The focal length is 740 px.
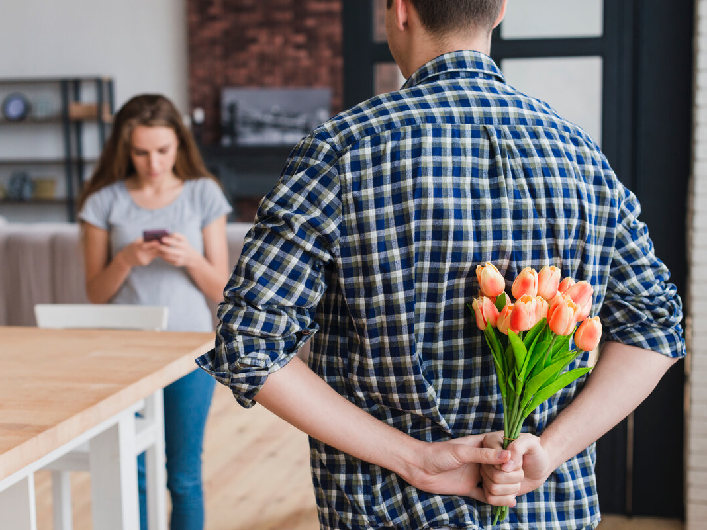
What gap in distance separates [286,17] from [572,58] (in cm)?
645

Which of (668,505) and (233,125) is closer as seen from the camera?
(668,505)

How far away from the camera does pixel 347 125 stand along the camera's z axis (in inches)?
31.8

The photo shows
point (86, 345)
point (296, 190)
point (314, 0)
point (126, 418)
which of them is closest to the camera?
point (296, 190)

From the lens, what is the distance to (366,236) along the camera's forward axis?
0.80 metres

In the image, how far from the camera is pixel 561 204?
83 cm

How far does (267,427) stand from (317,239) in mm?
3038

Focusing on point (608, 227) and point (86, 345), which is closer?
point (608, 227)

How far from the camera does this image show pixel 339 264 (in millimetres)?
814

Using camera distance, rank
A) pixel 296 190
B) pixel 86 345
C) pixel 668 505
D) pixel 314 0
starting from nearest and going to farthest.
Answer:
pixel 296 190 < pixel 86 345 < pixel 668 505 < pixel 314 0

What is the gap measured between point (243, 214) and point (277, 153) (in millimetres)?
796

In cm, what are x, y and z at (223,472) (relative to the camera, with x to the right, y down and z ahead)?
(-54, 86, 310)

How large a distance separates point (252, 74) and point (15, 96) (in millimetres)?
2925

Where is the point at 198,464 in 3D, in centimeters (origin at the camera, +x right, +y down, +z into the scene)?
(-42, 55, 204)

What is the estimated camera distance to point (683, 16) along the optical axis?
2.42m

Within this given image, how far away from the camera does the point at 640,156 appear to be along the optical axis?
248 centimetres

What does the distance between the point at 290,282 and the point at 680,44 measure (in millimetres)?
2132

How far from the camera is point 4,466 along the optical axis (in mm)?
1063

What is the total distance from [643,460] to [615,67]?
1.35 metres

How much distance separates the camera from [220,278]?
220cm

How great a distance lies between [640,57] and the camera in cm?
244

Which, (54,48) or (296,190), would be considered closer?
(296,190)

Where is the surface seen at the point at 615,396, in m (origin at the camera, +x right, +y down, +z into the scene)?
(0.33, 0.16, 0.93)
